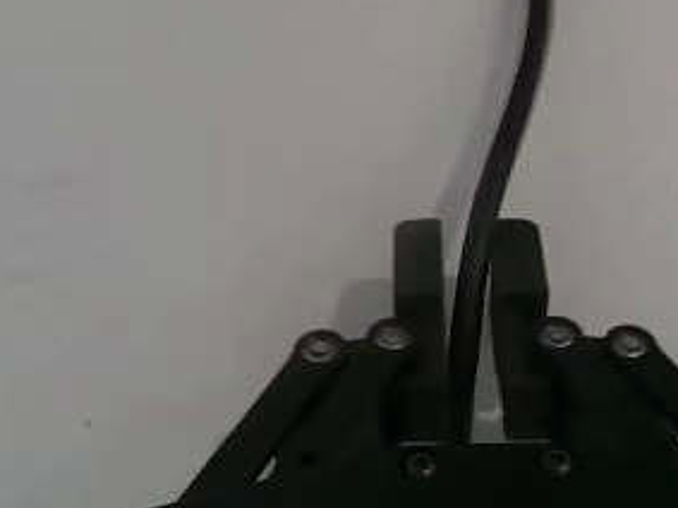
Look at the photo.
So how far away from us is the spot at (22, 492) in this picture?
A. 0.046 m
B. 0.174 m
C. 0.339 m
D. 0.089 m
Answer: B.
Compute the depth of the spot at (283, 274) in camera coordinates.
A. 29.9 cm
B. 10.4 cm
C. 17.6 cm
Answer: C.
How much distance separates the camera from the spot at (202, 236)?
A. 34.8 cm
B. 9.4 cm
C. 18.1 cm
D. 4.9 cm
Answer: C.
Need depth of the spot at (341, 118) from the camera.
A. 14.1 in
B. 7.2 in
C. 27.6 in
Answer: B.
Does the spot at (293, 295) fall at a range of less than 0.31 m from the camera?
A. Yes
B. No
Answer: A.
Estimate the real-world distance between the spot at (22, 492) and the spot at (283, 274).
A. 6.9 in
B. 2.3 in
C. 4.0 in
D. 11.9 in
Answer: B.
